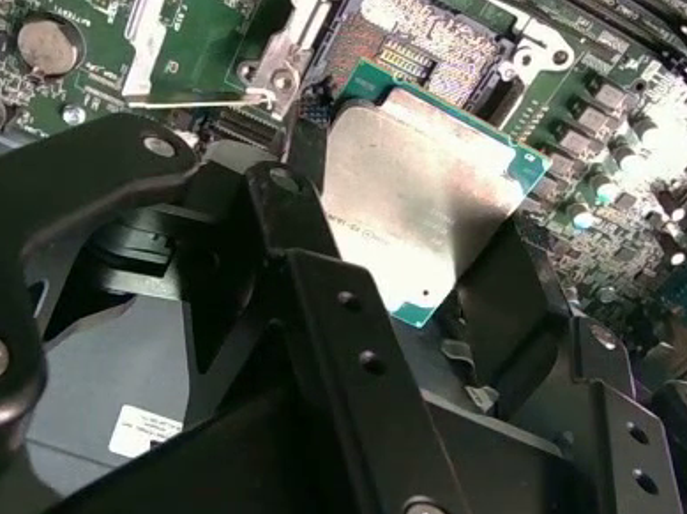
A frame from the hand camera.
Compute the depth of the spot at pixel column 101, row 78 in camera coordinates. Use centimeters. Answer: 25.2
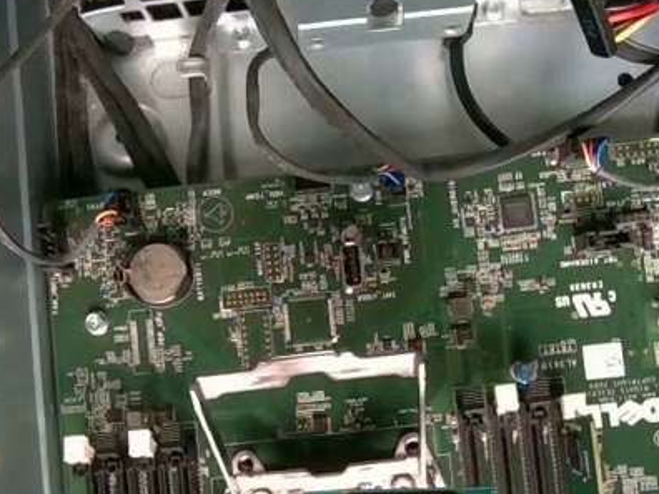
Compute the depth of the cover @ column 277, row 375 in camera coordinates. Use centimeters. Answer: 21.8
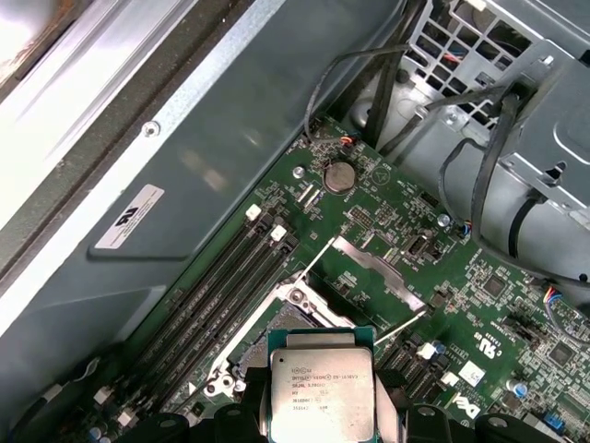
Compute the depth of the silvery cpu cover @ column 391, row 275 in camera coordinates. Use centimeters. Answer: 23.8
